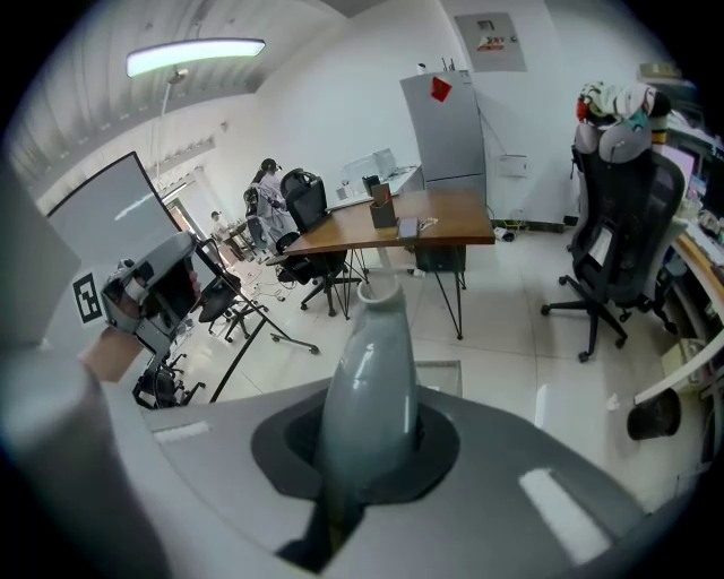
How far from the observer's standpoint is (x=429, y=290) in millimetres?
1360

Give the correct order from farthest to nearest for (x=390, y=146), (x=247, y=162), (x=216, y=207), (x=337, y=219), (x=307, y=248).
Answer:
1. (x=216, y=207)
2. (x=247, y=162)
3. (x=390, y=146)
4. (x=337, y=219)
5. (x=307, y=248)

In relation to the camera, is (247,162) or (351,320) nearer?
(351,320)

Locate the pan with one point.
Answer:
(447, 380)

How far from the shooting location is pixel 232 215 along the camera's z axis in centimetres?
355.7

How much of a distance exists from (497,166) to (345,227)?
168.5 cm

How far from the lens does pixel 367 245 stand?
66.0 centimetres

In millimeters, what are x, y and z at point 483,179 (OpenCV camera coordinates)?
(1033, -955, 1131)

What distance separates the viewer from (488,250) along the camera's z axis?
1445 millimetres

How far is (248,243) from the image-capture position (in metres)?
3.543

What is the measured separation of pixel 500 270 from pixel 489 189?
0.901 metres

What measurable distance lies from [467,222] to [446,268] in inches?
37.64

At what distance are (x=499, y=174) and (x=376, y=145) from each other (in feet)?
4.512

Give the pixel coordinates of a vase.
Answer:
(370, 363)

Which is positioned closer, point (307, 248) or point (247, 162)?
point (307, 248)

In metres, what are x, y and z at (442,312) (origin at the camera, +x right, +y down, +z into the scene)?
(0.577, 0.166, 1.167)

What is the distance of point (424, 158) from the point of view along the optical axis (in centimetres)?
114.9

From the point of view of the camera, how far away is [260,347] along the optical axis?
1504mm

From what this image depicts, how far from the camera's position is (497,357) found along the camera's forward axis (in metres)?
0.810
